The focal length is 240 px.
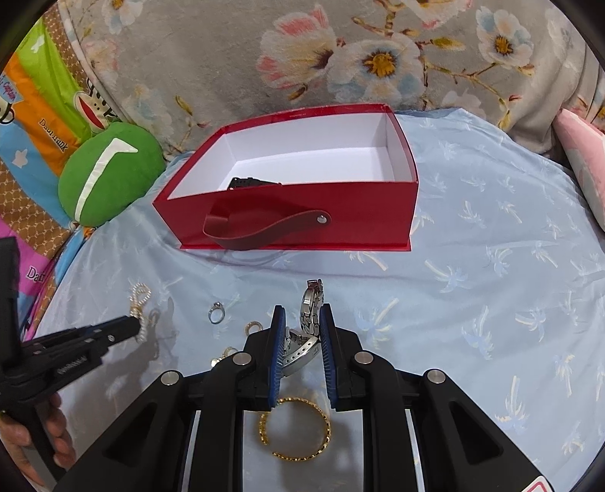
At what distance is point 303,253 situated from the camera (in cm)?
28.3

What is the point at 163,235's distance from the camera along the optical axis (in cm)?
37.3

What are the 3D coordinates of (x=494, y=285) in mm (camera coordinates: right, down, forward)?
(211, 41, 196)

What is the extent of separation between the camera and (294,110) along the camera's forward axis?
382 millimetres

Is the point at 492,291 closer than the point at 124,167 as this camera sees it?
Yes

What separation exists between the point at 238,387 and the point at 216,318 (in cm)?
19.2

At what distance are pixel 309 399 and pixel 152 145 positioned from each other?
747mm

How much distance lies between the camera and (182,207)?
0.269 m

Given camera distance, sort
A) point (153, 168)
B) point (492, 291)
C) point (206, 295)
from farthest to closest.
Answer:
1. point (153, 168)
2. point (206, 295)
3. point (492, 291)

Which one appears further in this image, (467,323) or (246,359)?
(467,323)

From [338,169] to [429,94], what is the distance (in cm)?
32.8

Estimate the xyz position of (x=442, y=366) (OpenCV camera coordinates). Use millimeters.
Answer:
(121, 102, 159)

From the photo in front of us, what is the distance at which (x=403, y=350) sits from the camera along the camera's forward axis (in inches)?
7.07

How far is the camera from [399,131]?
27.8 cm

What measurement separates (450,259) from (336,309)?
0.144 metres

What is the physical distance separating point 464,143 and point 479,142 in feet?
0.138

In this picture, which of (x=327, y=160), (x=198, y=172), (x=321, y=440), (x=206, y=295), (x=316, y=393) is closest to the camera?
(x=321, y=440)

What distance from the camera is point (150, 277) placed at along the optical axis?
12.13 inches

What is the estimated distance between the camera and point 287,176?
40.1cm

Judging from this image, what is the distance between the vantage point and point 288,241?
11.22 inches

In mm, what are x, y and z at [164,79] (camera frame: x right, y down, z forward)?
(-340, -416, 405)

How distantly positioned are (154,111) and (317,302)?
2.238 ft

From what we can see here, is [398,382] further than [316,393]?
No
